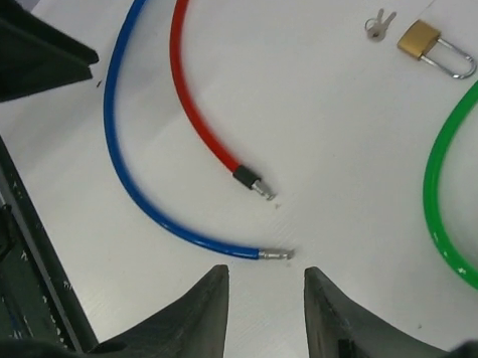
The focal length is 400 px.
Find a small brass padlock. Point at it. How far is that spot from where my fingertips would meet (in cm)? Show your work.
Where the fingertips would meet: at (266, 276), depth ≈ 14.9 cm
Small brass padlock: at (422, 36), depth ≈ 36.0 cm
Ahead = object depth - fingertip depth = 36.0 - 14.9 = 21.1 cm
Right of the fingertips ≈ 14.2 cm
Down from the fingertips ≈ -19.4 cm
Total distance = sqrt(ahead^2 + right^2 + down^2) = sqrt(21.1^2 + 14.2^2 + (-19.4)^2) = 32.0 cm
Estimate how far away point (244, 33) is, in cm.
45.7
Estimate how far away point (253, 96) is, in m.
0.436
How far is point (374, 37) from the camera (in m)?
0.391
